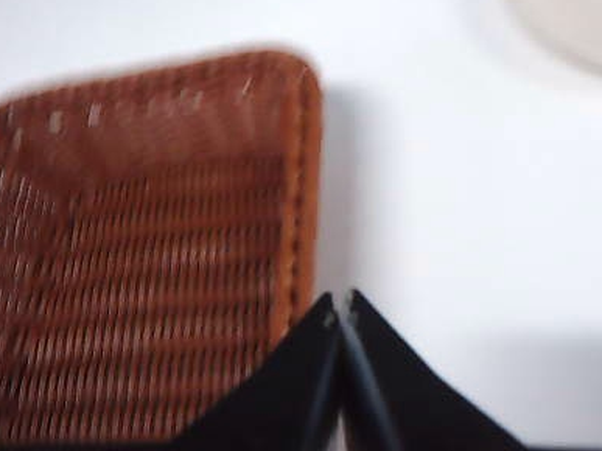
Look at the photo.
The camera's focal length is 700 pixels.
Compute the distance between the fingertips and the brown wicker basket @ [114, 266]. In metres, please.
~0.280 m
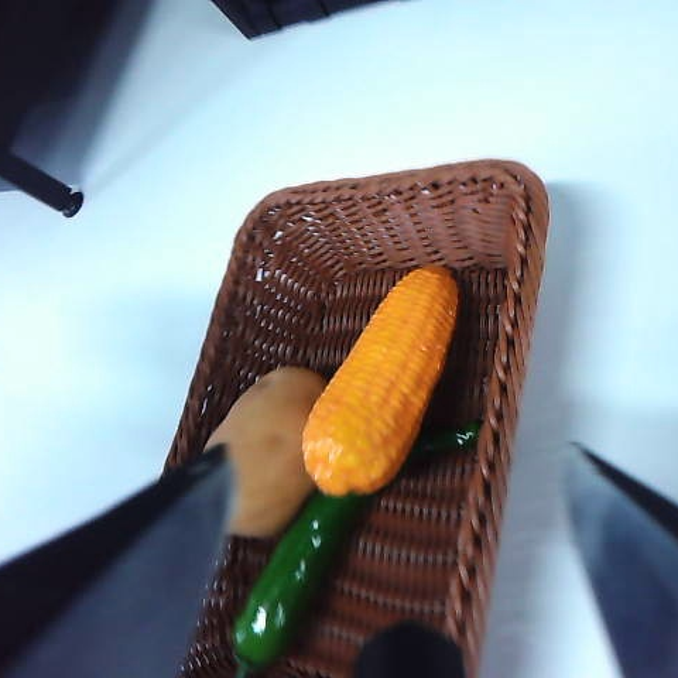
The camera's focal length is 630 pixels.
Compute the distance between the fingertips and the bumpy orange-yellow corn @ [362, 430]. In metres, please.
~0.158 m
